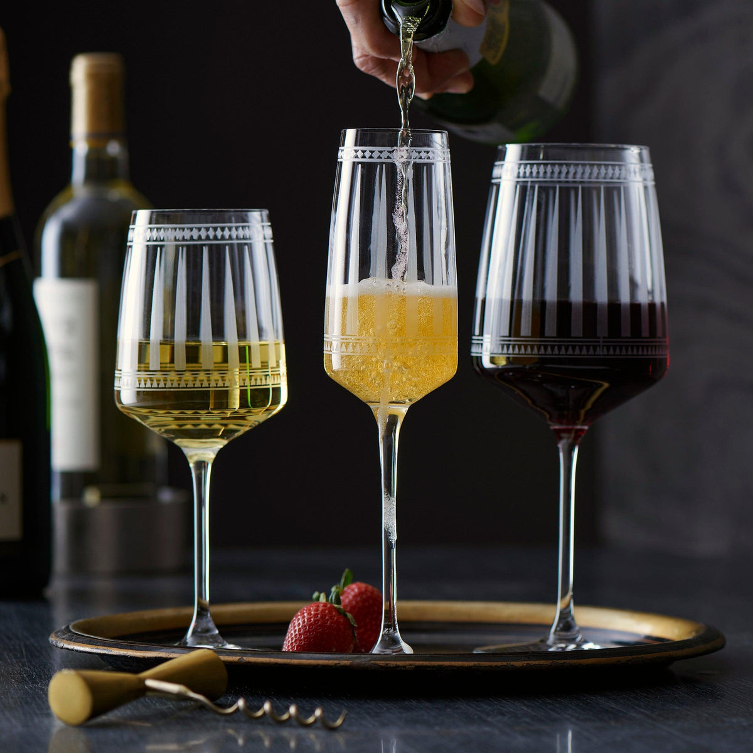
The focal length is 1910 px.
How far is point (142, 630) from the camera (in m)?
0.85
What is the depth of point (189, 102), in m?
1.51
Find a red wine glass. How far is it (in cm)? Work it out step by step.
Position in the image: (569, 302)
Endpoints: (561, 648), (573, 144)
Span in pixels = sqrt((573 - 561)^2 + (648 - 144)^2) = 504 px
Physical span ≈ 21.9 cm
Depth = focal length * physical span / span in pixels = 1910 * 21.9 / 504 = 83.0 cm
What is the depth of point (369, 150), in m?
0.80
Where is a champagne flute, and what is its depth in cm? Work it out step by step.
Position in the image: (391, 298)
Endpoints: (388, 652), (391, 132)
Span in pixels = sqrt((391 - 388)^2 + (652 - 132)^2) = 520 px
Physical span ≈ 21.8 cm
Depth = focal length * physical span / span in pixels = 1910 * 21.8 / 520 = 80.1 cm
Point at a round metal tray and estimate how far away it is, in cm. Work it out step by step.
Position in the image: (420, 628)
Endpoints: (49, 637), (723, 641)
Span in pixels = sqrt((723 - 49)^2 + (641 - 637)^2) = 674 px
Physical span ≈ 29.9 cm
Depth = focal length * physical span / span in pixels = 1910 * 29.9 / 674 = 84.7 cm
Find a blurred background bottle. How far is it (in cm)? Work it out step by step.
Position in the image: (90, 339)
Endpoints: (86, 56), (98, 568)
Span in pixels = sqrt((98 - 86)^2 + (568 - 56)^2) = 512 px
Physical span ≈ 33.4 cm
Depth = focal length * physical span / span in pixels = 1910 * 33.4 / 512 = 124.6 cm
